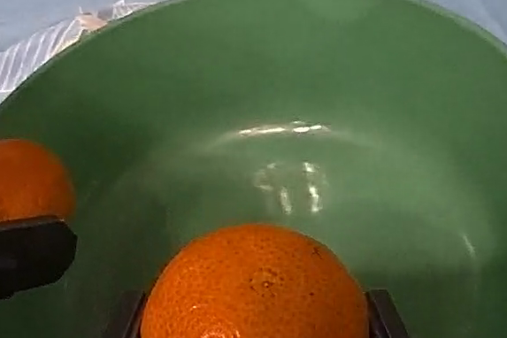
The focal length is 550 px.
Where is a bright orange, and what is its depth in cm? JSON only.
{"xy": [257, 320], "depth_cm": 9.1}
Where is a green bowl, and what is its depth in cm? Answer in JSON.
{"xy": [365, 120], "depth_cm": 24.3}
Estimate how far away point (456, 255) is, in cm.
20.0
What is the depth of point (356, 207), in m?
0.23
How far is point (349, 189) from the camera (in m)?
0.23
